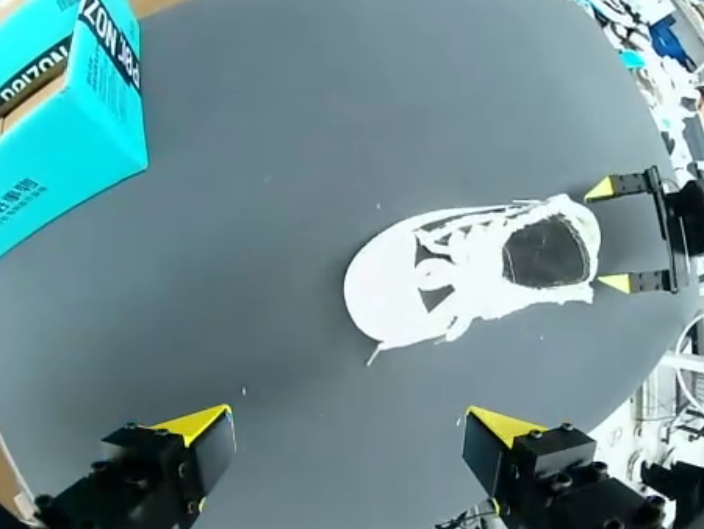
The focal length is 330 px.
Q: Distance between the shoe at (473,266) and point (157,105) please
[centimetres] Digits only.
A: 32.8
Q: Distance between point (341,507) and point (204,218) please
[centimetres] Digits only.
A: 29.8
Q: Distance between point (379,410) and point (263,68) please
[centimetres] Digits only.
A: 34.9
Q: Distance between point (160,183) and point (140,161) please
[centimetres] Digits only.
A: 3.0
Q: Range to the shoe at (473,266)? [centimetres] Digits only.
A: 21.3
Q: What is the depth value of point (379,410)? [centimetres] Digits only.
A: 26.9
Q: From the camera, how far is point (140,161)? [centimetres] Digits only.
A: 24.6
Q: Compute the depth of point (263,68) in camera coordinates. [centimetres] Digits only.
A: 28.6
